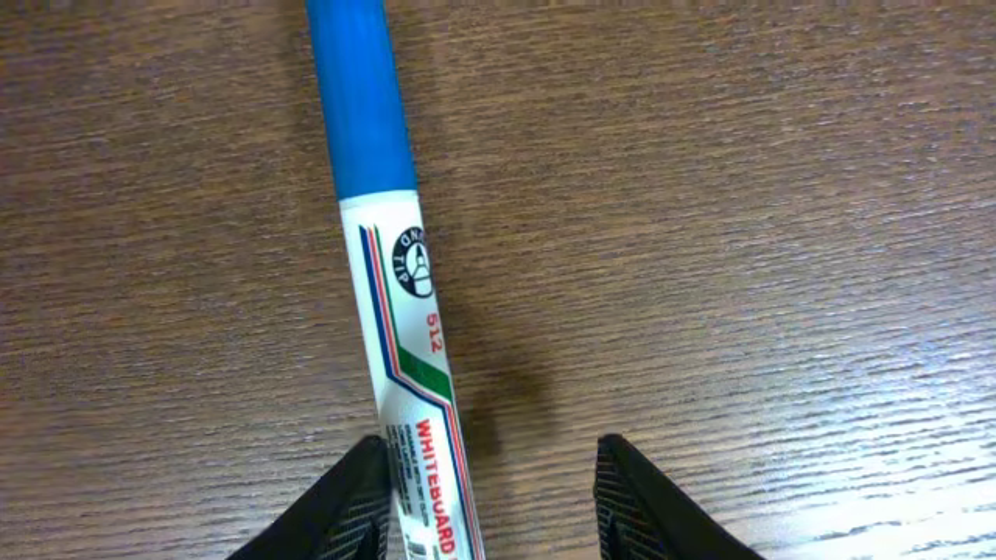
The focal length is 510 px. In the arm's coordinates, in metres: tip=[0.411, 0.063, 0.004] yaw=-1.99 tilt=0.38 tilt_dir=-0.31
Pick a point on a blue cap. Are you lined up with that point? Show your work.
Blue cap: pixel (368, 117)
Spot straight below the gripper: (497, 429)
Error right in the image ≈ -0.023 m
Error up in the image ≈ 0.063 m
Image right, in the arm's axes = (cos(yaw), sin(yaw)) = (cos(-1.99), sin(-1.99)) = (-0.407, -0.913)
Image up, in the arm's axes = (-sin(yaw), cos(yaw)) = (0.913, -0.407)
Move = error right × image right + error up × image up = -0.023 × (-0.407, -0.913) + 0.063 × (0.913, -0.407) = (0.067, -0.005) m
Goal = tip + move = (0.411, 0.063) + (0.067, -0.005) = (0.478, 0.058) m
Length of the move = √(0.067² + (-0.005)²) = 0.067 m
Lined up (within 0.02 m)? 0.067 ≥ 0.02, so no
